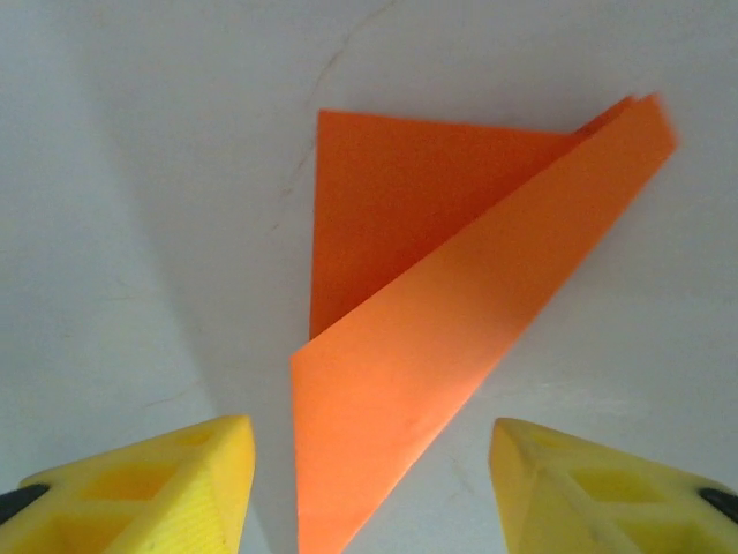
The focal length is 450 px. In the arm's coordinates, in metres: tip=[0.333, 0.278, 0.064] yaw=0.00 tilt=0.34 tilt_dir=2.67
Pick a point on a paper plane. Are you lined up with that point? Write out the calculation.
Paper plane: pixel (438, 312)
Where the gripper would land: (407, 368)
Error right in the image ≈ 0.008 m
Error up in the image ≈ 0.017 m
Image right, in the arm's axes = (cos(yaw), sin(yaw)) = (cos(0.00), sin(0.00)) = (1.000, 0.000)
Image up, in the arm's axes = (-sin(yaw), cos(yaw)) = (0.000, 1.000)
Move = error right × image right + error up × image up = 0.008 × (1.000, 0.000) + 0.017 × (0.000, 1.000) = (0.008, 0.017) m
New position = tip + move = (0.333, 0.278) + (0.008, 0.017) = (0.341, 0.295) m
Distance to move = √(0.008² + 0.017²) = 0.019 m
Lined up (within 0.02 m)? 0.019 < 0.02, so yes
